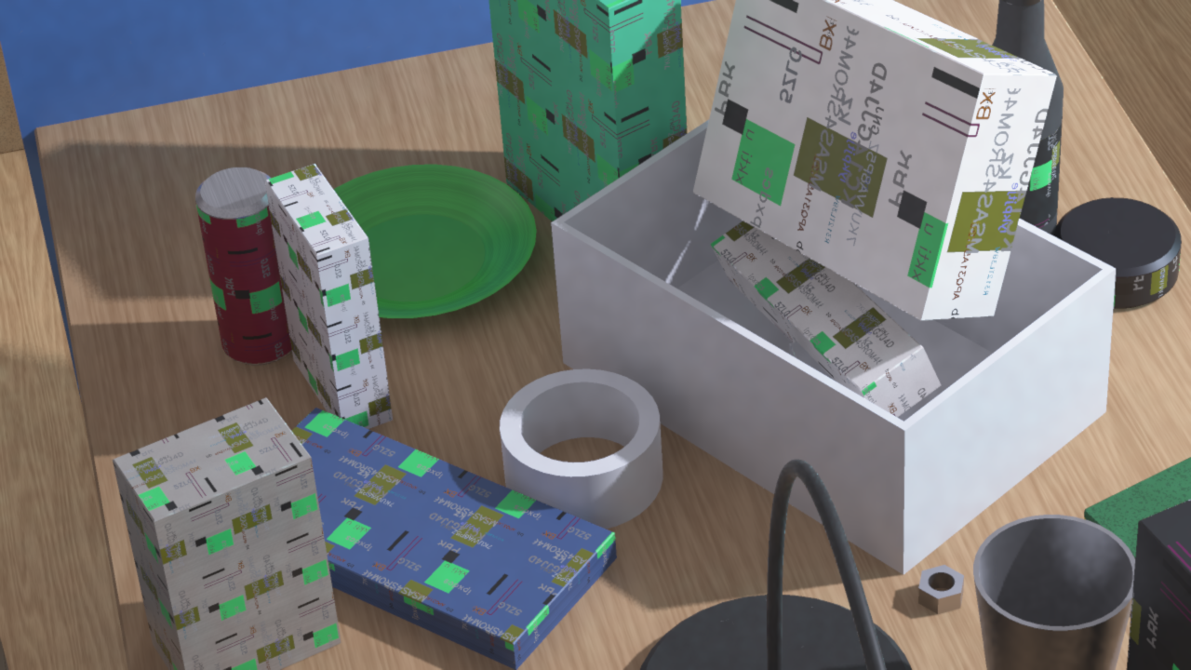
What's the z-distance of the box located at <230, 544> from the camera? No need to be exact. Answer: about 176 cm
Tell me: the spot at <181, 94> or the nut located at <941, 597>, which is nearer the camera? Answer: the nut located at <941, 597>
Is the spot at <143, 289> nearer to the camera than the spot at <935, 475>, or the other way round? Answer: the spot at <935, 475>
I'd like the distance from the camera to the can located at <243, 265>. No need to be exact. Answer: about 200 cm
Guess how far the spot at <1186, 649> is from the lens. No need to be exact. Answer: about 163 cm
